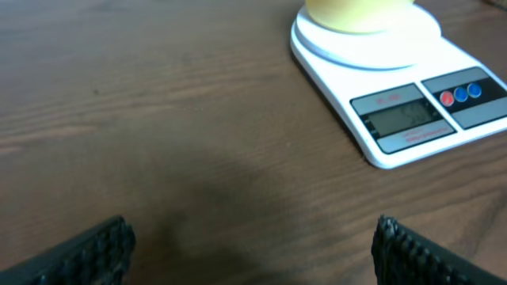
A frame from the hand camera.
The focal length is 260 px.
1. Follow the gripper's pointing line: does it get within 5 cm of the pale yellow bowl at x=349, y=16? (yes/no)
no
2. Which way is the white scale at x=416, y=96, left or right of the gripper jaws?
right
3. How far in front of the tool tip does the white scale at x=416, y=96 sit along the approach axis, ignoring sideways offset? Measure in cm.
14.3 cm
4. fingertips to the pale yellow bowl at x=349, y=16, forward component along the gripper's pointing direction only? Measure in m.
0.183 m
